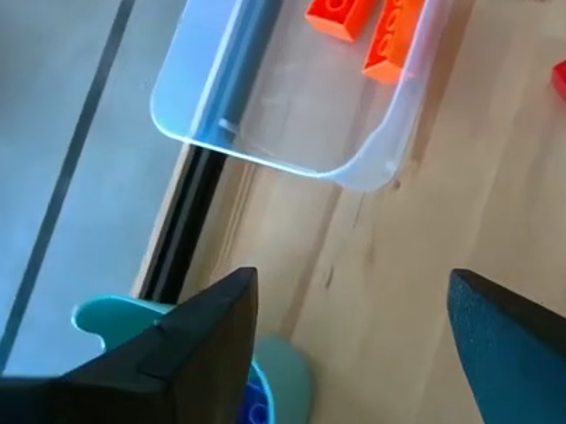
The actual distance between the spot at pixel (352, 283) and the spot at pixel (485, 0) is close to 0.194 m.
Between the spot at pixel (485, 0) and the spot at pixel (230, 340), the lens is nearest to the spot at pixel (230, 340).
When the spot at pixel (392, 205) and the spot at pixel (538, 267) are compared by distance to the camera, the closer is the spot at pixel (538, 267).
